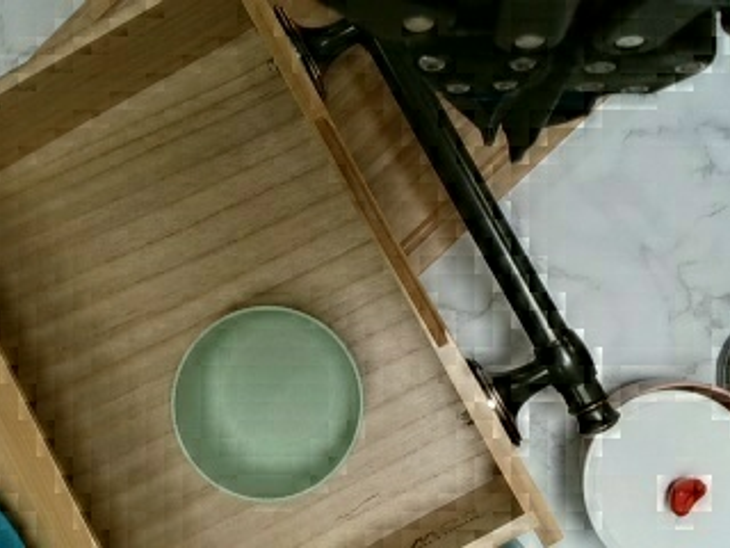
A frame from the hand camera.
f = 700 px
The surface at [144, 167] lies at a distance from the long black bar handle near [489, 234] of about 231 mm.
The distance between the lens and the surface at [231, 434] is 455 mm.
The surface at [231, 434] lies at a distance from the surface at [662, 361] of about 292 mm.
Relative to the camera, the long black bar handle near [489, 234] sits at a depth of 399 mm.
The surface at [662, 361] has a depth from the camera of 480 mm.
